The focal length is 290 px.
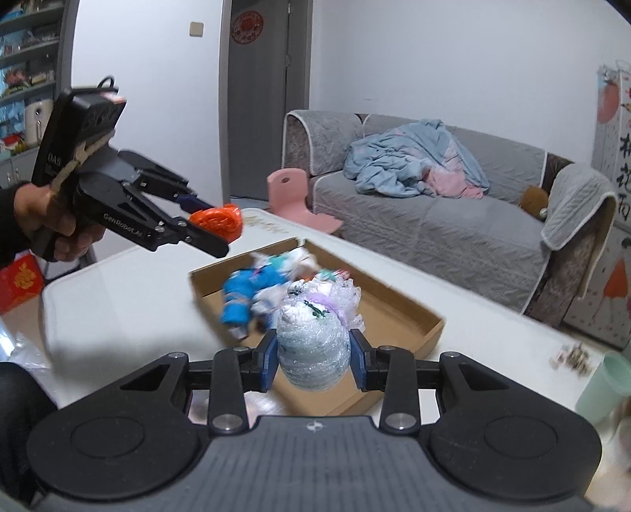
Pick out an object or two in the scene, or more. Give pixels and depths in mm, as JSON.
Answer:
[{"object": "grey sofa", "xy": [453, 221], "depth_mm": 1061}, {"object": "box", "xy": [394, 315], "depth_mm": 422}]

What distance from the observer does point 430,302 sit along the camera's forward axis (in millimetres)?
465

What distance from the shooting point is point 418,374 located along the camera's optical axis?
0.087 m

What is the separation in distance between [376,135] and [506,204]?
798mm

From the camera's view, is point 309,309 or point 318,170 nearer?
point 309,309

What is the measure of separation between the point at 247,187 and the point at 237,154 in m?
0.264

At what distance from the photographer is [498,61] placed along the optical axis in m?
1.053

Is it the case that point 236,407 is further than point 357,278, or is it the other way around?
point 357,278

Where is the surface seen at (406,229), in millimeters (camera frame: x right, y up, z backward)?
(390, 174, -1175)

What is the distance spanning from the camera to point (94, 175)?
0.165 meters

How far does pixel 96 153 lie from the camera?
7.16 inches

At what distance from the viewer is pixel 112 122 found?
19.3cm

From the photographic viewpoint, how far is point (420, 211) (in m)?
1.143

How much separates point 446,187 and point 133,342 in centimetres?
134.8

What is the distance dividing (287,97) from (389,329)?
6.579ft

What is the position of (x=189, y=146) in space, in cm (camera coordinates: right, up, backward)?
(-64.8, 64.9, -132.3)

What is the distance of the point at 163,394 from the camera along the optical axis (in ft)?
0.206

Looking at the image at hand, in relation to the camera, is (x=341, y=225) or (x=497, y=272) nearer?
(x=497, y=272)
